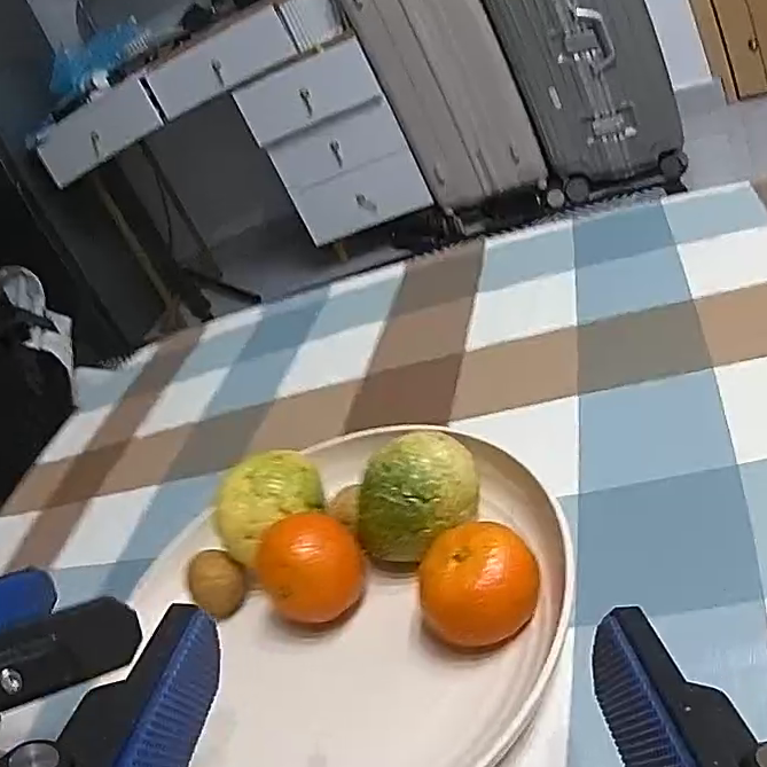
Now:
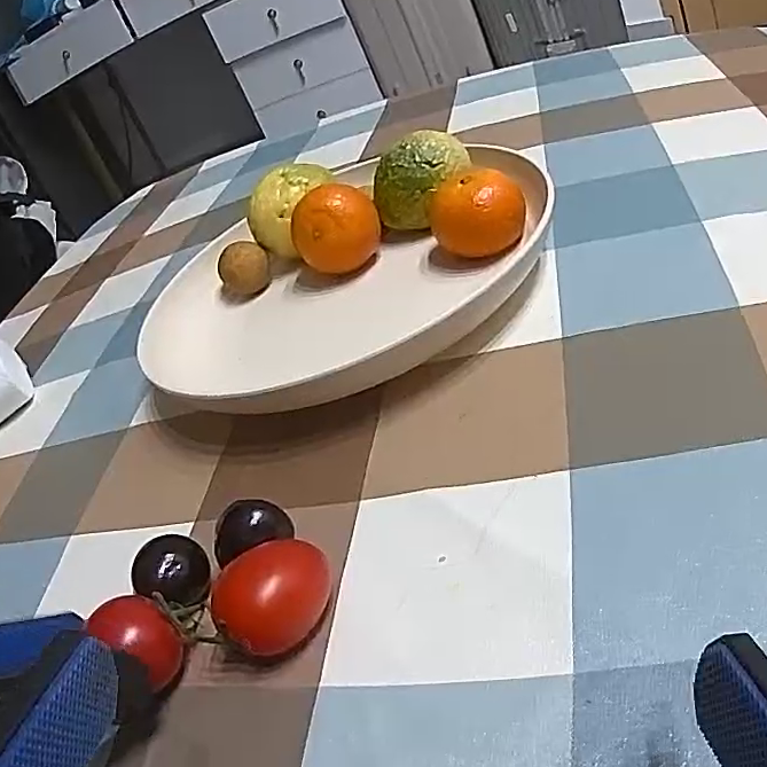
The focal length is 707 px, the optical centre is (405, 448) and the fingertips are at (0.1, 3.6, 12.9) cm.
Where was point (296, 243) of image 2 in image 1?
[266, 580]
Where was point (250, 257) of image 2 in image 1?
[219, 577]
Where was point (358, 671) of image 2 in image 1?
out of view
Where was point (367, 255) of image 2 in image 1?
[350, 598]
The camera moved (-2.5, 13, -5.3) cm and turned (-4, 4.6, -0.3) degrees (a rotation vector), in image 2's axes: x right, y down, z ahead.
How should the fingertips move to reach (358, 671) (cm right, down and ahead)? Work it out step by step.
Match in image 1: out of view, so can't triangulate
Depth by eye ≈ 17.3 cm
Right of the camera ≈ -1.2 cm
Down from the camera ≈ 5.7 cm
Offset = (right, down, depth) - fingertips = (-1.2, 5.7, 17.3) - (0.1, 3.6, 12.9) = (-1.3, 2.1, 4.4) cm
Would closing now pinch that exact spot? no
